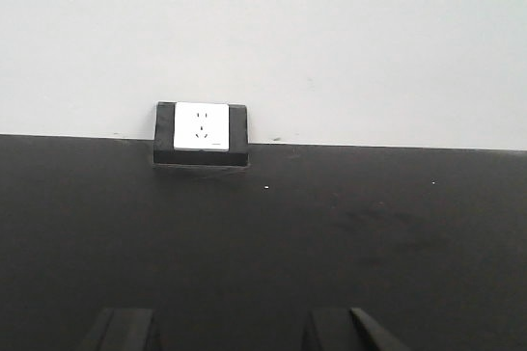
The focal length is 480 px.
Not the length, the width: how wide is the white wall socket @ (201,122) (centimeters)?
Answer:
8.6
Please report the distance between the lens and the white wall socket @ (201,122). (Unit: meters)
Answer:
0.758
